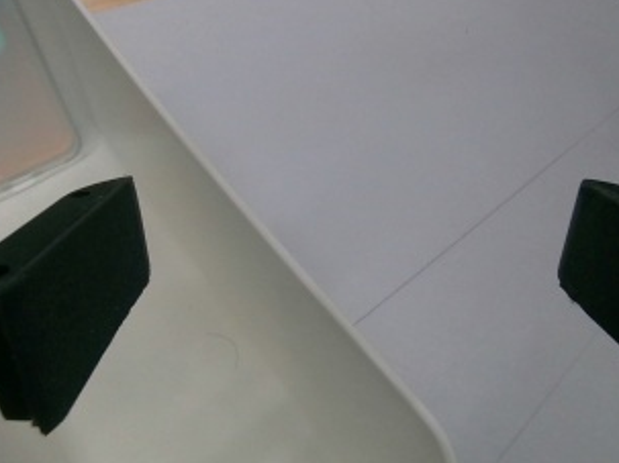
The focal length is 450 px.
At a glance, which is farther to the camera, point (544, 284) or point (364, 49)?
point (364, 49)

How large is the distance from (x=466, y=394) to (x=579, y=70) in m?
0.332

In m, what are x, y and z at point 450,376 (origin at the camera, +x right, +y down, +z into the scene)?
(0.073, 0.075, 0.225)

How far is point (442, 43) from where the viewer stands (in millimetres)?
382

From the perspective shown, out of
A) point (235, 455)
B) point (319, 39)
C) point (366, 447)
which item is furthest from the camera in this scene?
point (319, 39)

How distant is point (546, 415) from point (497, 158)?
0.177 meters

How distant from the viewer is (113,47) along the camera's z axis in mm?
177

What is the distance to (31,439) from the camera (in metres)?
0.184

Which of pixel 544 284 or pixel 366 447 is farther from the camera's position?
pixel 544 284

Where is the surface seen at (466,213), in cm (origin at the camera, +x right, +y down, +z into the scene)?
(10.2, -1.2, 28.5)

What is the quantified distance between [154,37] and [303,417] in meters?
0.282

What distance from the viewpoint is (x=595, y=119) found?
1.181ft

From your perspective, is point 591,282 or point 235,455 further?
point 235,455

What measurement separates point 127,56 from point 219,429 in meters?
0.257

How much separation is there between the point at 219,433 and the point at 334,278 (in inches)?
3.80

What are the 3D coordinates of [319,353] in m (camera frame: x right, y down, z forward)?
(0.004, 0.044, 0.158)

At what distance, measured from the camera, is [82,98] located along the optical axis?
250 millimetres

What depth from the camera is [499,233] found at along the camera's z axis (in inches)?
11.00

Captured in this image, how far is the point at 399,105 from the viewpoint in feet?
1.084

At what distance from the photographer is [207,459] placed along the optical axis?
0.189m

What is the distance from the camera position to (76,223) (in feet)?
0.234

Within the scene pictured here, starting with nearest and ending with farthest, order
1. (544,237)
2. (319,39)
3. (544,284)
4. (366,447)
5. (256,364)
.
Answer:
(366,447) < (256,364) < (544,284) < (544,237) < (319,39)

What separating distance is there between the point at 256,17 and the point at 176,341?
0.271 metres
